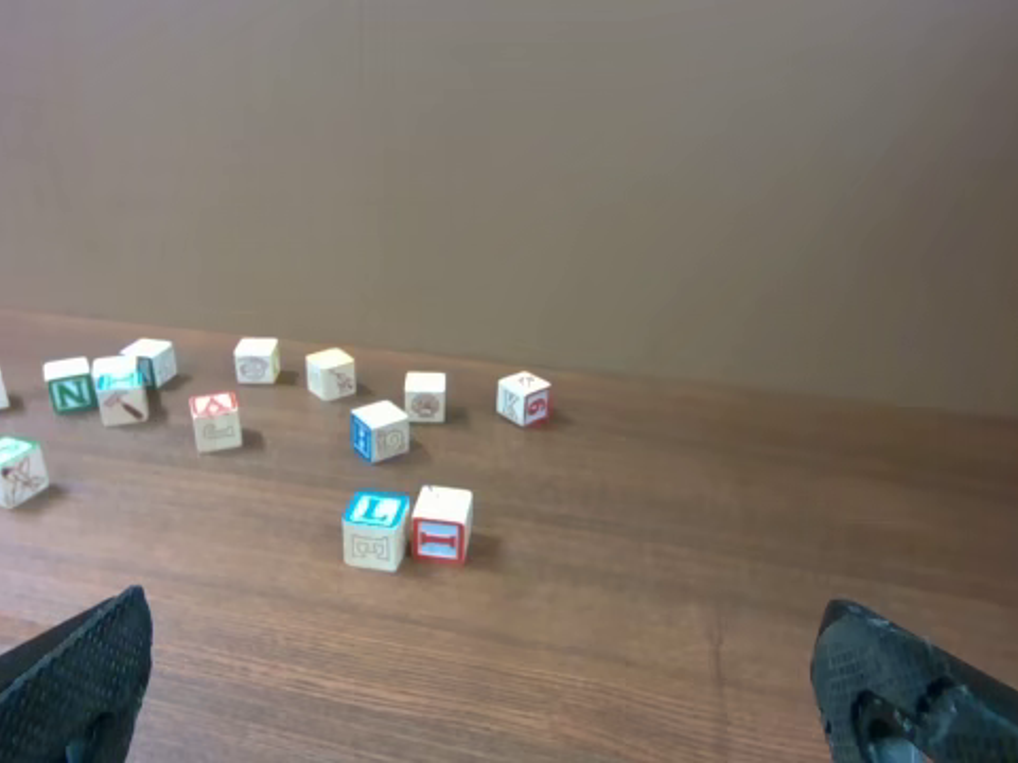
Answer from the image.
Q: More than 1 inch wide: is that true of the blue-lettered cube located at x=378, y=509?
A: yes
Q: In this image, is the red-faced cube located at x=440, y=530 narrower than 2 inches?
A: yes
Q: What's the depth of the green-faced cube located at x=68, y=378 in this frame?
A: 20.1 inches
